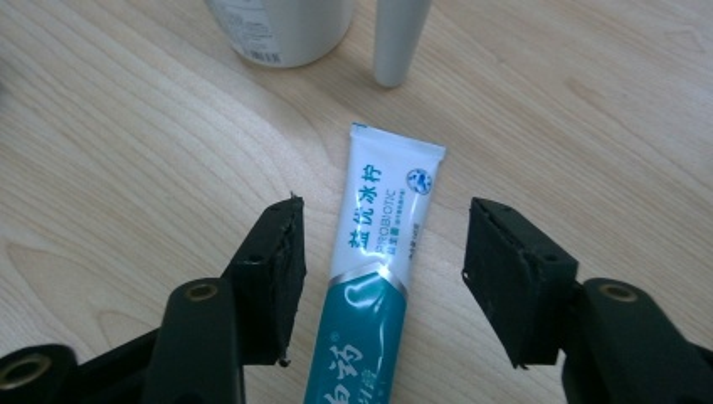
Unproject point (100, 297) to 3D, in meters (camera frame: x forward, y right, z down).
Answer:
(0.165, -0.117, 0.043)

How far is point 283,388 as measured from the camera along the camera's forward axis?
159 mm

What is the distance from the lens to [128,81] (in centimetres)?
19.1

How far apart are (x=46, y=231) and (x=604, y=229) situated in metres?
0.264

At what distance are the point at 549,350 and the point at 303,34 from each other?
0.151m

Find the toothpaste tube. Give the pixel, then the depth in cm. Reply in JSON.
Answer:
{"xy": [374, 253], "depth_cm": 15.2}

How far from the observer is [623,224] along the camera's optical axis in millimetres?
173

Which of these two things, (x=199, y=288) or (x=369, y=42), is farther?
(x=369, y=42)

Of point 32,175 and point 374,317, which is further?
point 32,175

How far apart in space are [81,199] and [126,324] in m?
0.064

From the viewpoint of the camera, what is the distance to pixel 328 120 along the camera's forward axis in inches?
7.24

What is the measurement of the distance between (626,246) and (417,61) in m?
0.135

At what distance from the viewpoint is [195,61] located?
0.629ft

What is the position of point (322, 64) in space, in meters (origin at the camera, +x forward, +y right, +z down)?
(0.190, -0.018, -0.071)

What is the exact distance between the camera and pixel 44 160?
0.588ft

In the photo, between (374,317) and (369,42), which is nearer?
(374,317)

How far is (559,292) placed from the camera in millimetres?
68

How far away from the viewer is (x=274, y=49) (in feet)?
0.551
